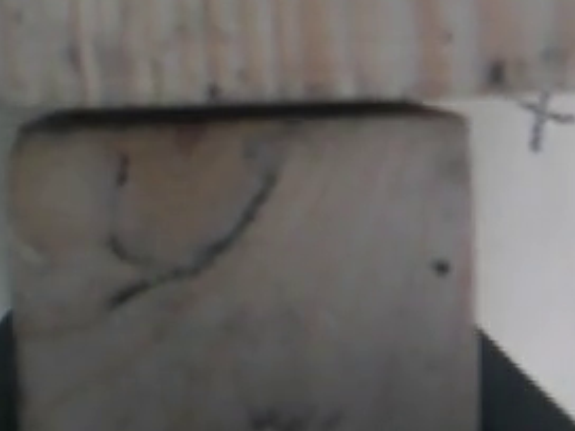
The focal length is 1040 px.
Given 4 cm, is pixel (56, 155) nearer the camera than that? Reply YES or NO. NO.
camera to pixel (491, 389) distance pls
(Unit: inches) 3.8 in.
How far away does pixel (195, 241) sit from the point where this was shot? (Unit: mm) 84 mm.
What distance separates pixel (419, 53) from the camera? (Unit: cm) 8.2 cm.
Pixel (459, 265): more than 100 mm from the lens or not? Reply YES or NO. NO.
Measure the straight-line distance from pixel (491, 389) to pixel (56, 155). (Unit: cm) 4.4 cm.
